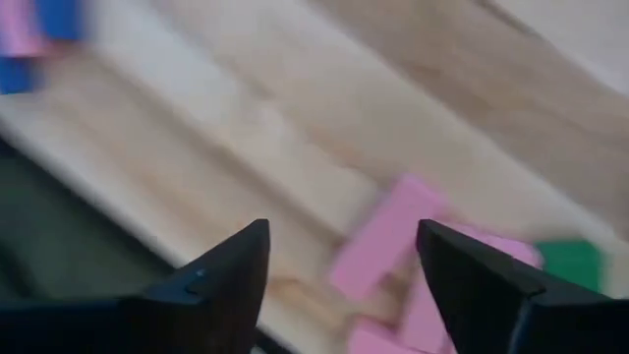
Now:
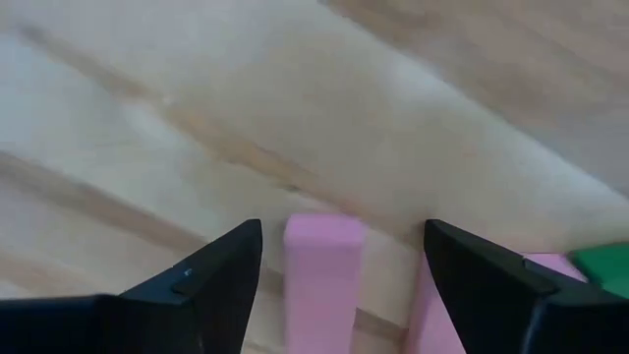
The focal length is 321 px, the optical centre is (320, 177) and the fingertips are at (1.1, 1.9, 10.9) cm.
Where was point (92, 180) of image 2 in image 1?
[233, 148]
